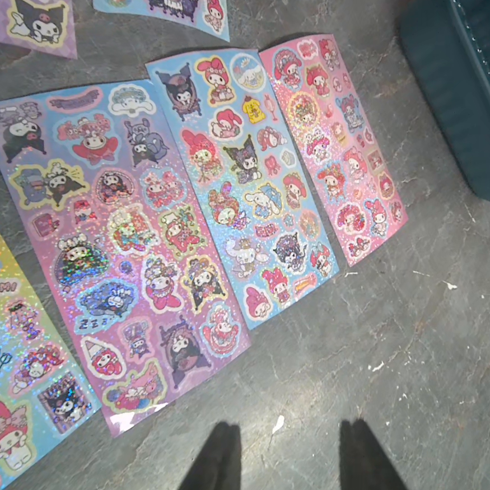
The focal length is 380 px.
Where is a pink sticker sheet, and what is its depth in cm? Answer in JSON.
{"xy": [305, 66], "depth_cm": 29.5}
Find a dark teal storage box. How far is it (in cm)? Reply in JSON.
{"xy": [462, 61], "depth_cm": 33.8}
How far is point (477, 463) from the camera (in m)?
0.357
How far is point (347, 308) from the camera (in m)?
0.294
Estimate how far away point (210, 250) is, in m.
0.237
